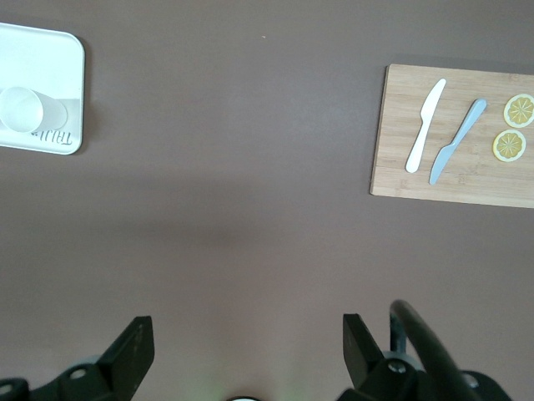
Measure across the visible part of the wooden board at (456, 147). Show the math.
Real span ≈ 23.7 cm
Opposite edges: (452, 200), (463, 70)
Apparent span = √((463 - 452)² + (200 - 70)²) = 130 px
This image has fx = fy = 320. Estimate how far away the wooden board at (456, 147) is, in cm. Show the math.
Distance from the camera = focal length × real span / apparent span = 320 × 23.7 / 130 = 58.3 cm
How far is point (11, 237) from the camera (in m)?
0.655
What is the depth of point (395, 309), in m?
0.123
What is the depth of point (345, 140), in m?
0.609
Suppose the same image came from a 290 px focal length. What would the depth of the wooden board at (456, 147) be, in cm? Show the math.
Distance from the camera = focal length × real span / apparent span = 290 × 23.7 / 130 = 52.9 cm
